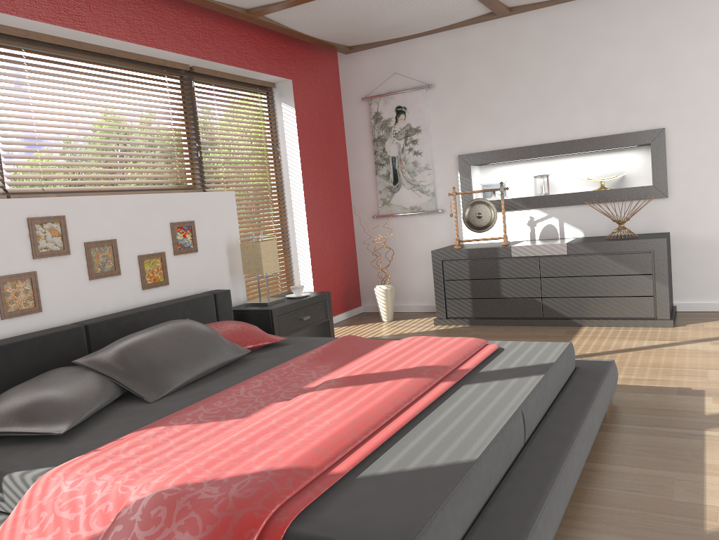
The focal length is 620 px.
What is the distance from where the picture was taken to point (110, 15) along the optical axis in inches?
141

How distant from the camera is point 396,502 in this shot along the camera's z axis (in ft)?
4.79

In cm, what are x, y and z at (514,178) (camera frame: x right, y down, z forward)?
(135, -80, 542)

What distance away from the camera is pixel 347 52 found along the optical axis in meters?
5.46

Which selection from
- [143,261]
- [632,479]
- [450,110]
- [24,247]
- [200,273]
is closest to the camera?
[632,479]

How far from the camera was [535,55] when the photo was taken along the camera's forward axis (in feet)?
16.3

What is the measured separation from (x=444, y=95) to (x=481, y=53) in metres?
0.46

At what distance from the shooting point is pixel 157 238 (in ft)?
12.1

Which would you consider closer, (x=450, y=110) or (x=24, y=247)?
(x=24, y=247)

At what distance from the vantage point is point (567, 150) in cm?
492

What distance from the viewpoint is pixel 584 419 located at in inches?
86.5

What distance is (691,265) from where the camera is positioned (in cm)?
462

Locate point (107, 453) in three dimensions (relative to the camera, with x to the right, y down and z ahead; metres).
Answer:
(-0.76, 0.55, 1.87)

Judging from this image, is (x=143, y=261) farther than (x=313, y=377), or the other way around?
(x=143, y=261)

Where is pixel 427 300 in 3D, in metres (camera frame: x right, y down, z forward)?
(0.62, 0.28, 5.69)

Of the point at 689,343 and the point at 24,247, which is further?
the point at 689,343

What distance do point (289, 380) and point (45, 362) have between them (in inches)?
47.1

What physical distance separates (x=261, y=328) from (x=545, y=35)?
3.18 meters

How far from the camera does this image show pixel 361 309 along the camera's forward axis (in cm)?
600

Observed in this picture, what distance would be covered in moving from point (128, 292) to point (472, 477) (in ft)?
8.23

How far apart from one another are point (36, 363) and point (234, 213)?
1.81 metres

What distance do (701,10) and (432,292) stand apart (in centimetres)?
296

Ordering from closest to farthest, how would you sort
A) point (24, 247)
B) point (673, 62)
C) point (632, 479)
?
point (632, 479) < point (24, 247) < point (673, 62)
